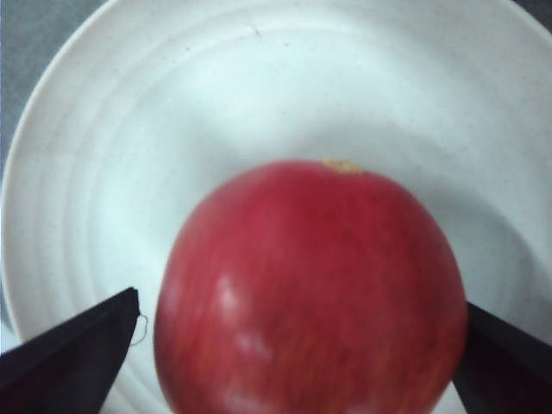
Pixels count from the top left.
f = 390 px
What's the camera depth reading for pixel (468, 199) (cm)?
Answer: 13 centimetres.
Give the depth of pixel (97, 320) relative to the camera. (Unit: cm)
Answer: 10 centimetres.
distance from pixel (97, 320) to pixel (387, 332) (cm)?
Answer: 7 centimetres.
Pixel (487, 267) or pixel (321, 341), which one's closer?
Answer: Pixel (321, 341).
